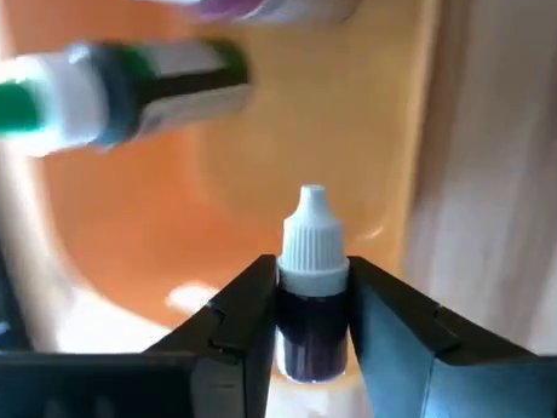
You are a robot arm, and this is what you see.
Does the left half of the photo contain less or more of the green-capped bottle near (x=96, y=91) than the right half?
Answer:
more
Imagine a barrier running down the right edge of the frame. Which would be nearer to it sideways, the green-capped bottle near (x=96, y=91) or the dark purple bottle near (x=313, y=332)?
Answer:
the dark purple bottle
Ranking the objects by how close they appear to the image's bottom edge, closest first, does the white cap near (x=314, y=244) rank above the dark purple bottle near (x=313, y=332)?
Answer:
no
